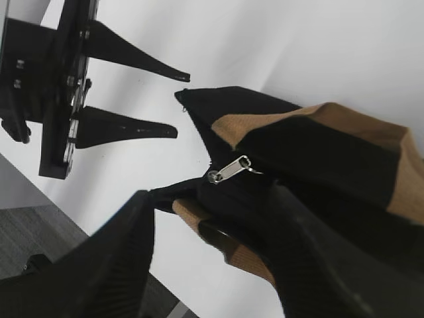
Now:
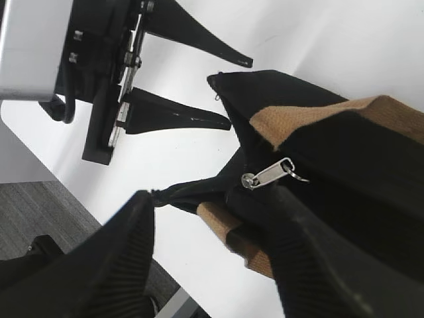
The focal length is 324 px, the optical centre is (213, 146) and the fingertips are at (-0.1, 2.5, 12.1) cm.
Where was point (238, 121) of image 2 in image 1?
[203, 128]
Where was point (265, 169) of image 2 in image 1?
[226, 166]
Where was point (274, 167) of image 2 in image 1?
[233, 164]
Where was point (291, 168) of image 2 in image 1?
[247, 164]
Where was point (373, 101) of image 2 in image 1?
[320, 108]
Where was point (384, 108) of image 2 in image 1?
[332, 113]
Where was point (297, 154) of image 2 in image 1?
[252, 152]
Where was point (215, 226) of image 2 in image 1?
[188, 219]
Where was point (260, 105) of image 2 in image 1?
[221, 114]
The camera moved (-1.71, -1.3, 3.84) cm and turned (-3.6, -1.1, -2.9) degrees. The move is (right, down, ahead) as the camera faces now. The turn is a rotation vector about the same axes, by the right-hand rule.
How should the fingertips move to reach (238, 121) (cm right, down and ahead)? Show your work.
Same point in image 1: (203, 128)
Lens distortion: small
With the camera's turn undone = (203, 128) rotated by (3.6, 1.1, 2.9) degrees = (211, 107)
Disparity in x = 211 − 238 = -27 px
Pixels from centre = 211 − 213 = -2 px
Depth = (focal length × move right − pixels from centre × move ahead) ÷ disparity = (324 × (-1.71) − (-2) × 3.84) ÷ (-27) = (-554.04 − (-7.68)) ÷ (-27) = -546.36 ÷ (-27) = 20.2 cm
Right of the camera = (x − centre x) × depth ÷ focal length = (238 − 213) × 20.2 ÷ 324 = 1.6 cm
Down from the camera = (y − centre y) × depth ÷ focal length = (121 − 146) × 20.2 ÷ 324 = -1.6 cm
From the fingertips = (right, down, depth) − fingertips = (1.6, -1.6, 20.2) − (-0.1, 2.5, 12.1) = (1.7, -4.1, 8.1) cm
If I closed now, would that point be between the fingertips? no
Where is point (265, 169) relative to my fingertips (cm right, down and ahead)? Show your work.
Same point in image 1: (226, 166)
Lens distortion: small
With the camera's turn undone = (226, 166) rotated by (3.6, 1.1, 2.9) degrees = (232, 146)
Disparity in x = 232 − 265 = -33 px
Pixels from centre = 232 − 213 = 19 px
Depth = (focal length × move right − pixels from centre × move ahead) ÷ disparity = (324 × (-1.71) − 19 × 3.84) ÷ (-33) = (-554.04 − 72.96) ÷ (-33) = -627 ÷ (-33) = 19.0 cm
Right of the camera = (x − centre x) × depth ÷ focal length = (265 − 213) × 19.0 ÷ 324 = 3.0 cm
Down from the camera = (y − centre y) × depth ÷ focal length = (169 − 146) × 19.0 ÷ 324 = 1.3 cm
From the fingertips = (right, down, depth) − fingertips = (3.0, 1.3, 19.0) − (-0.1, 2.5, 12.1) = (3.1, -1.2, 6.9) cm
If I closed now, would that point be between the fingertips? no
